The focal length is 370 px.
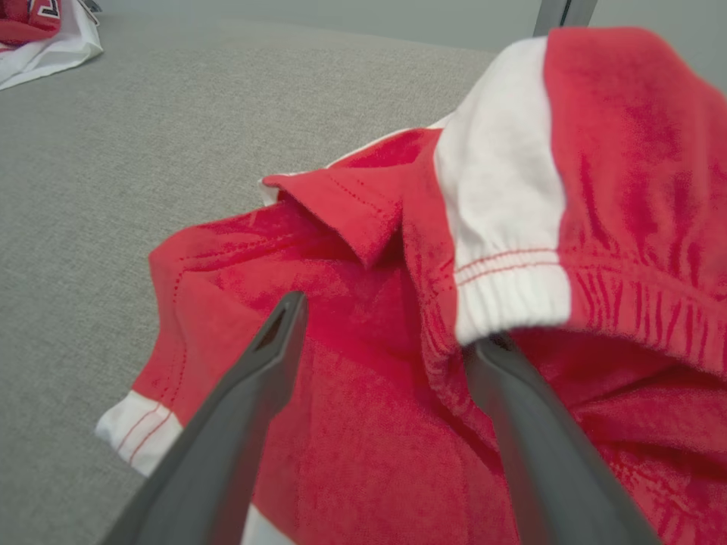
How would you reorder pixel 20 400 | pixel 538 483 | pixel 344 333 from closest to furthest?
pixel 538 483 → pixel 344 333 → pixel 20 400

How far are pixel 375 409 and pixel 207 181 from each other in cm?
15.9

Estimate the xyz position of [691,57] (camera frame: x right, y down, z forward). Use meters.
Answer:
(0.465, -0.306, 0.501)

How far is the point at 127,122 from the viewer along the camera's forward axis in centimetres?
24.6

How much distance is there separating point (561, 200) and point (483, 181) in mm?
19

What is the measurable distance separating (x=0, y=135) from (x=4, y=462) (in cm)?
23.4

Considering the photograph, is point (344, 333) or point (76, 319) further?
point (76, 319)

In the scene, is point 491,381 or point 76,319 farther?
point 76,319

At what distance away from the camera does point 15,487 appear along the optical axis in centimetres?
13.1

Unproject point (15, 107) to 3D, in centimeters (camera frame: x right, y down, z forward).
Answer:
(-26.3, -12.5, 27.1)

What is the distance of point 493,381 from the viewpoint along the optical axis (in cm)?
7.7

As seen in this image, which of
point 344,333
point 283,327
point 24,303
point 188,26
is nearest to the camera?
point 283,327

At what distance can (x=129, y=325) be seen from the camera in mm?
160

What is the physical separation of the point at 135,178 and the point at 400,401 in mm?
196

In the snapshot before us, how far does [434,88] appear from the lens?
10.09 inches

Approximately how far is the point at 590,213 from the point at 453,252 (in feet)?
0.109

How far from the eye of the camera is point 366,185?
125mm

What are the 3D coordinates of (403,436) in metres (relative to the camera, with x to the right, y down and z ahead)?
(0.012, 0.049, 0.110)

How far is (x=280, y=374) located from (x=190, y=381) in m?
0.063

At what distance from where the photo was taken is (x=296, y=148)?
0.716ft

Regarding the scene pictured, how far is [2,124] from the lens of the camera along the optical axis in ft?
0.850

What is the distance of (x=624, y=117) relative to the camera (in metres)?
0.094

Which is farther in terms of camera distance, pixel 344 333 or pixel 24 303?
pixel 24 303
